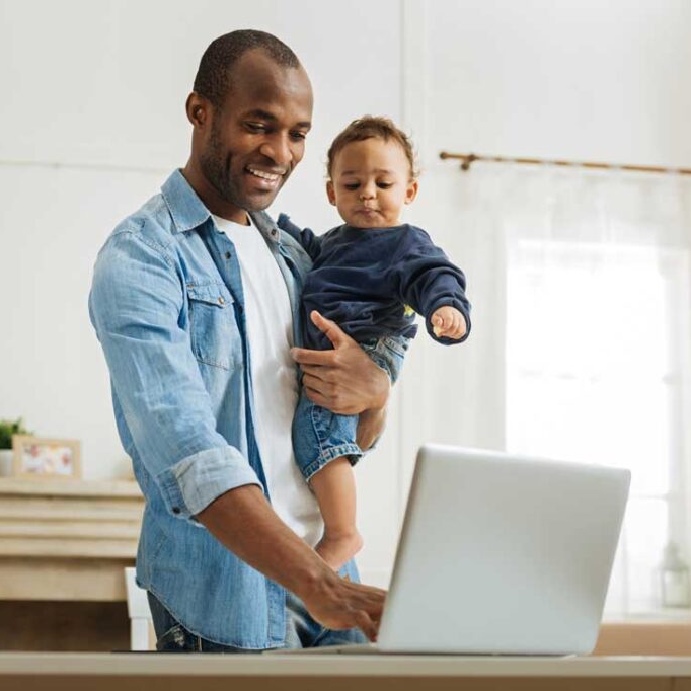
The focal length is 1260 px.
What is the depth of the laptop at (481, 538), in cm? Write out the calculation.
Endpoints: (362, 648), (628, 470)
Actual size ≈ 28.0 cm
Size in pixels = √((628 - 362)² + (648 - 470)²) = 320 px
Depth = focal length · actual size / size in pixels = 1260 · 28.0 / 320 = 110.2 cm
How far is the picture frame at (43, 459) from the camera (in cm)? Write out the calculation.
Endpoints: (12, 455), (81, 457)
Actual size ≈ 21.7 cm
Size in pixels = √((81 - 12)² + (457 - 455)²) = 69 px
Depth = focal length · actual size / size in pixels = 1260 · 21.7 / 69 = 396.3 cm
